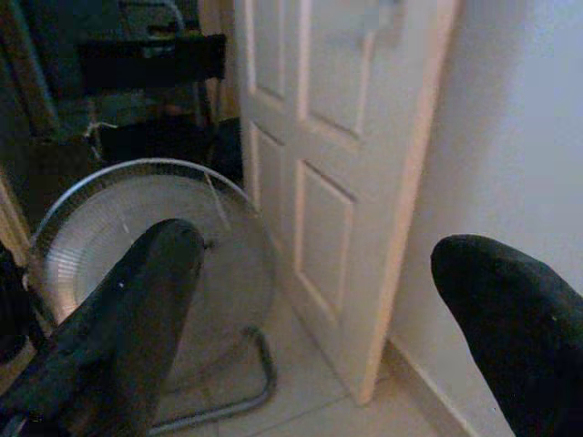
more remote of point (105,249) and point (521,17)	point (105,249)
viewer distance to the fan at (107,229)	25.6 in
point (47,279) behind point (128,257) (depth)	21.3 in
